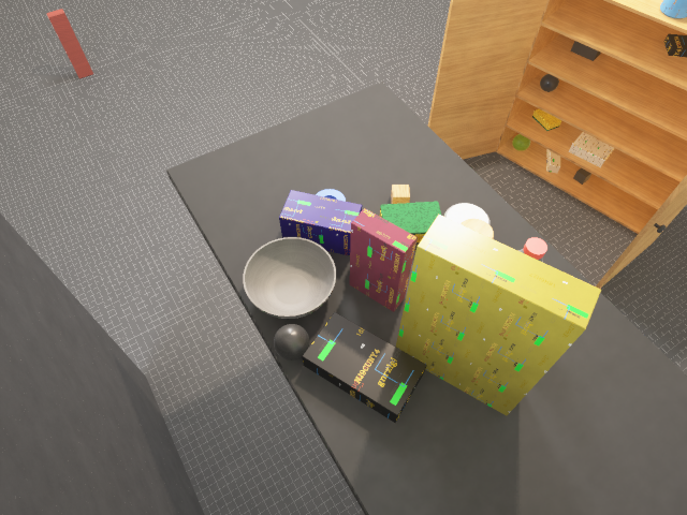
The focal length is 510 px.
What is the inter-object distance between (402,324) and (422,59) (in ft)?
6.96

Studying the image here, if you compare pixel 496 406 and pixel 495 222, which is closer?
pixel 496 406

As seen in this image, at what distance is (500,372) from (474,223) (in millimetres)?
269

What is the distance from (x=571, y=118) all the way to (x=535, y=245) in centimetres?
134.8

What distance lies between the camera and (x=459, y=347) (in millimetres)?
694

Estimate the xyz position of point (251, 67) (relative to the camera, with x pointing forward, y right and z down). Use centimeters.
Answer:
(250.0, -45.1, -93.6)

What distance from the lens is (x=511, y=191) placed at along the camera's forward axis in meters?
2.06

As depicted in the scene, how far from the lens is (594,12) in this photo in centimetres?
172.0

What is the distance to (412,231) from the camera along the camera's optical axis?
0.93m

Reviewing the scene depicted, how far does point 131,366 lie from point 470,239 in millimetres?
1204

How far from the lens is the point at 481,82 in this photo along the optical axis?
1824mm

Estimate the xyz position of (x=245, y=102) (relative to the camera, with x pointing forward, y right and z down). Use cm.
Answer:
(235.4, -45.4, -71.7)

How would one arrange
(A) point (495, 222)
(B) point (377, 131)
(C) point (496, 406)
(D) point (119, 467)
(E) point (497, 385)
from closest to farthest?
(E) point (497, 385) < (C) point (496, 406) < (D) point (119, 467) < (A) point (495, 222) < (B) point (377, 131)

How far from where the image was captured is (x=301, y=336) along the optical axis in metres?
0.79

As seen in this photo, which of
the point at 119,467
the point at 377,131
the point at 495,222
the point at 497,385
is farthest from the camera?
the point at 377,131

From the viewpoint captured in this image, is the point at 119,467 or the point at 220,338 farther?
the point at 220,338

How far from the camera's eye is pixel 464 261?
0.57 metres

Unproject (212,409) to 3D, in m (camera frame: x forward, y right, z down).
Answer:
(1.564, -0.404, 0.467)

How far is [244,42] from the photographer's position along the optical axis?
102.83 inches

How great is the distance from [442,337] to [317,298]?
0.25m

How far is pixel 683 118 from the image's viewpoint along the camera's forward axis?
5.388 ft

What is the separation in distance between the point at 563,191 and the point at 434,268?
1.69 m
